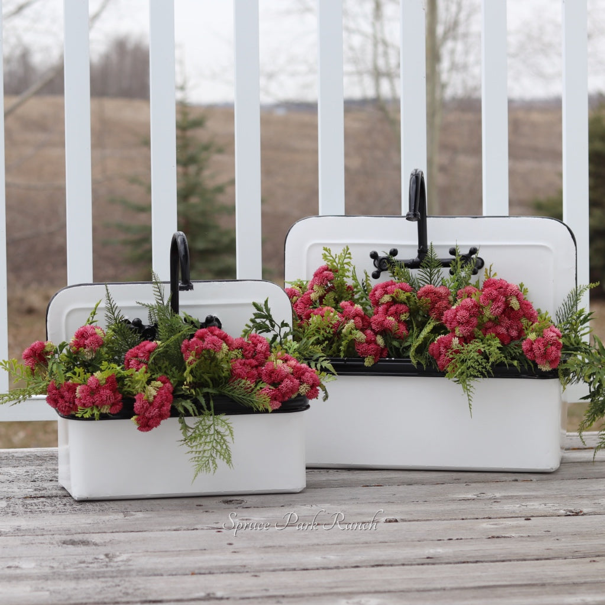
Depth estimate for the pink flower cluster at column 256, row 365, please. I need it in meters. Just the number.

1.40

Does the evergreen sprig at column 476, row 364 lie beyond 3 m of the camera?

No.

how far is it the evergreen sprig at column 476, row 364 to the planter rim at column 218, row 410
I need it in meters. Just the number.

0.34

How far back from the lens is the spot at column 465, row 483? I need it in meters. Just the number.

1.47

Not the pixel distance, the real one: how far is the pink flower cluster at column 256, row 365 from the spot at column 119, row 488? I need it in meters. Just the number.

0.23

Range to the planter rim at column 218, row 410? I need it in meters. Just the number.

1.38

